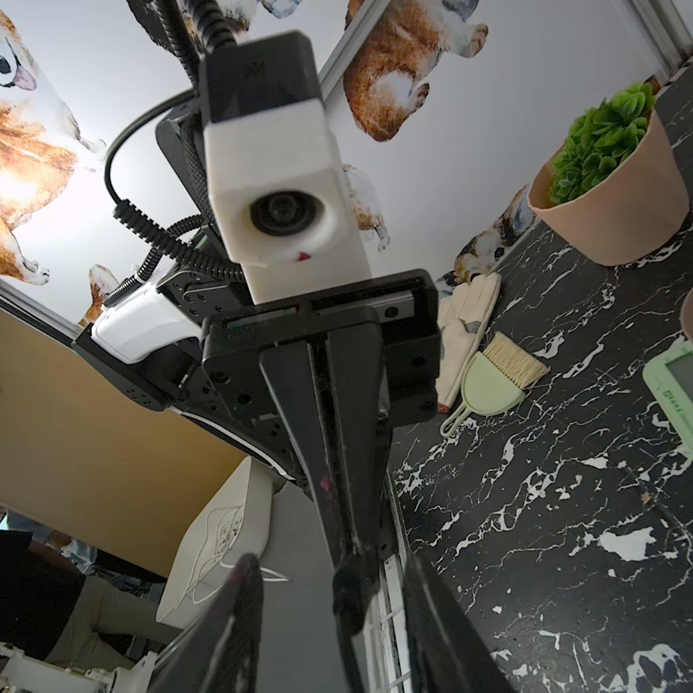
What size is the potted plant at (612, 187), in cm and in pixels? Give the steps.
True size ~ 16.5 cm
Edges: (576, 120), (649, 253)
Size in pixels = sqrt((649 - 576)**2 + (253 - 120)**2) = 152 px
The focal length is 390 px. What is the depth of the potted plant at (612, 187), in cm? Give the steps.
Distance = focal length * true size / size in pixels = 390 * 16.5 / 152 = 42.3 cm
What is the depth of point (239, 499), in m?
0.900
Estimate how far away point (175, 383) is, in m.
0.454
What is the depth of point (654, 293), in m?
0.424
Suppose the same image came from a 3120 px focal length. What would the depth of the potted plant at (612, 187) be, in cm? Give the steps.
Distance = focal length * true size / size in pixels = 3120 * 16.5 / 152 = 338.7 cm
